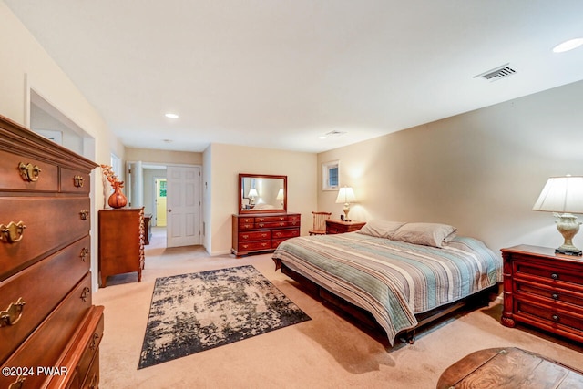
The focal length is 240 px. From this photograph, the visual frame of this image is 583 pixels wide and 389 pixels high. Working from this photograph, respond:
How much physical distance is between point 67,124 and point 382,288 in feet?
11.3

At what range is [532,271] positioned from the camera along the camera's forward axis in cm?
227

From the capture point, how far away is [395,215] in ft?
13.8

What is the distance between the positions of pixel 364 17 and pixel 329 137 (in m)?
3.06

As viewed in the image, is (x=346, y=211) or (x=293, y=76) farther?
(x=346, y=211)

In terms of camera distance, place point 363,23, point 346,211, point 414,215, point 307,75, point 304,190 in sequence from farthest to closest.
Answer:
1. point 304,190
2. point 346,211
3. point 414,215
4. point 307,75
5. point 363,23

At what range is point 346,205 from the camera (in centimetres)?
505

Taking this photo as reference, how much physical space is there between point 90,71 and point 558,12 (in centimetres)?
358

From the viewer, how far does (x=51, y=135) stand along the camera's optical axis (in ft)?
10.3

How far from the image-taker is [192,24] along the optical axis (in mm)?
1606

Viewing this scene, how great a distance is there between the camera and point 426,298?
2.14 meters

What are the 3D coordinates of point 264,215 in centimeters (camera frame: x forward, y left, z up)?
(522, 58, -46)

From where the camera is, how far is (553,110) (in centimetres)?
255

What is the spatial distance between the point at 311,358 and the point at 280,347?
0.30 meters

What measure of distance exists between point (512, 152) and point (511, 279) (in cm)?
148

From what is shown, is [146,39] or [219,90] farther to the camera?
[219,90]

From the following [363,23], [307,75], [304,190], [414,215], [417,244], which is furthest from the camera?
[304,190]

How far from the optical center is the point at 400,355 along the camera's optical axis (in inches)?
77.1

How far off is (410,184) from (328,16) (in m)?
3.12

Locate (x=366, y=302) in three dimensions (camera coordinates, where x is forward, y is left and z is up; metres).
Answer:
(2.00, -0.63, -0.90)

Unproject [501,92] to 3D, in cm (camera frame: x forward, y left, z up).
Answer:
(265, -231, 112)

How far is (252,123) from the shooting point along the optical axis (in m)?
3.75

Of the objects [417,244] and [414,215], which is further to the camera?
[414,215]
